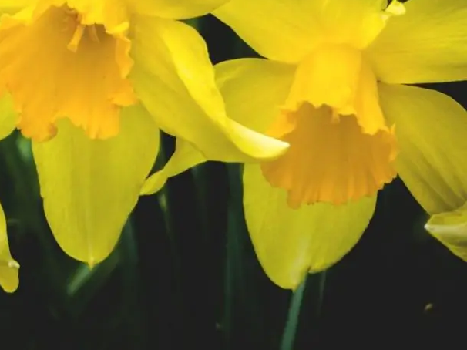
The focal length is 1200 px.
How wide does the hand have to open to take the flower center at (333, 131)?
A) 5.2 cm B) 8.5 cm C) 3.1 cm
C)

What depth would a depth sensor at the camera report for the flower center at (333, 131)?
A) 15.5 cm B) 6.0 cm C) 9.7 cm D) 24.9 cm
D)

